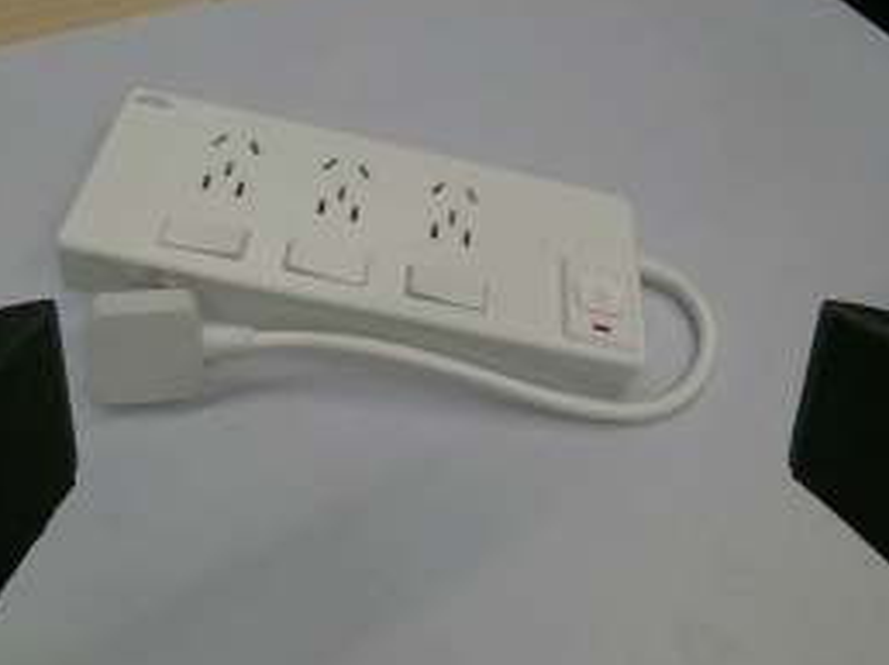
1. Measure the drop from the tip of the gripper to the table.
144 mm
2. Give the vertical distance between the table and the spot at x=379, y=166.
23 mm
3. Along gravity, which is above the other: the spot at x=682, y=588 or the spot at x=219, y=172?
the spot at x=219, y=172
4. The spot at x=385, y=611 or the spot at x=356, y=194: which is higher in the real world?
the spot at x=356, y=194
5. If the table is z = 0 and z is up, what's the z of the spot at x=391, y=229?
24 mm
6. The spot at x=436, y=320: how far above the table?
25 mm
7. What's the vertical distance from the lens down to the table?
235 mm
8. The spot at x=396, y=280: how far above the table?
25 mm
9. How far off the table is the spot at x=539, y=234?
26 mm
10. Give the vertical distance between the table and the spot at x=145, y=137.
23 mm
